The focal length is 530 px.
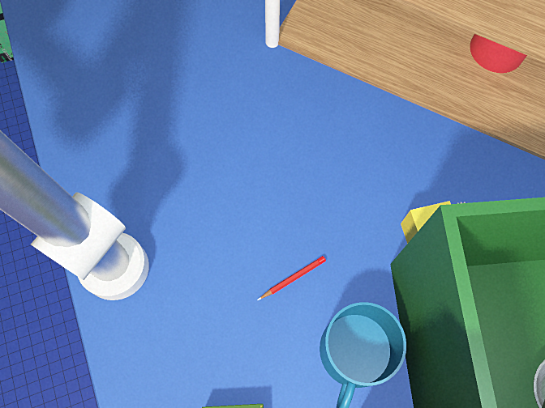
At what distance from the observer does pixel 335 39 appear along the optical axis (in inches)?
31.74

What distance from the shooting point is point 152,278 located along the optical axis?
0.679 m

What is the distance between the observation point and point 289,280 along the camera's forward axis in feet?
2.200

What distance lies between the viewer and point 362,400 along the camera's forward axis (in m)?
0.627

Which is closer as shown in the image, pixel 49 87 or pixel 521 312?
pixel 521 312

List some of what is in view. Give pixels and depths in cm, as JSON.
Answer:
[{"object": "pencil", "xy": [293, 277], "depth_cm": 67.2}, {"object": "mug", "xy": [362, 348], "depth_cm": 64.4}]

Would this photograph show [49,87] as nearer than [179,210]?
No

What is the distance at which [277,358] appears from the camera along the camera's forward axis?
25.36 inches

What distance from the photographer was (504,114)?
0.761 m

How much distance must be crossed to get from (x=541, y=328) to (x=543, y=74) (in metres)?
0.390

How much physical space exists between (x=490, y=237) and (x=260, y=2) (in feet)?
1.710

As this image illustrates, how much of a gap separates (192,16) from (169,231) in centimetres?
35.2

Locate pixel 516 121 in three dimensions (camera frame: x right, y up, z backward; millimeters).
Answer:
(359, 123, -757)

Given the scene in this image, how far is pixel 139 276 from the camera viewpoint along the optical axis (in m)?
0.648

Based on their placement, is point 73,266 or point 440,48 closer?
point 73,266

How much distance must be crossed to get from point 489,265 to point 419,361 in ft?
0.602

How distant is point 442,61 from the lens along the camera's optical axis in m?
0.793

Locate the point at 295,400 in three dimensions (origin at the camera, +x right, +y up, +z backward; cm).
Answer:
(2.8, -23.5, -62.7)
